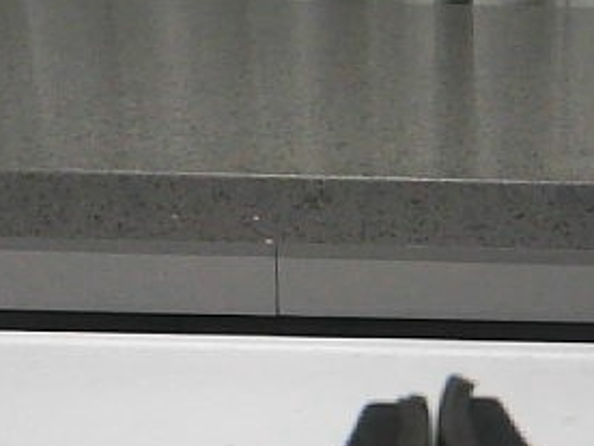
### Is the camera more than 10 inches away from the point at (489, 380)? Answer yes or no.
yes

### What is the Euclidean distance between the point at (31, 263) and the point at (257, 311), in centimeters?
13.0 centimeters

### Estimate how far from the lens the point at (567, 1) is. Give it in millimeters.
1160 millimeters

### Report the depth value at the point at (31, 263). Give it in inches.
24.6 inches

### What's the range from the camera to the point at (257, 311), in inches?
24.3 inches

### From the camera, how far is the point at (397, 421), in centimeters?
11.8 centimeters

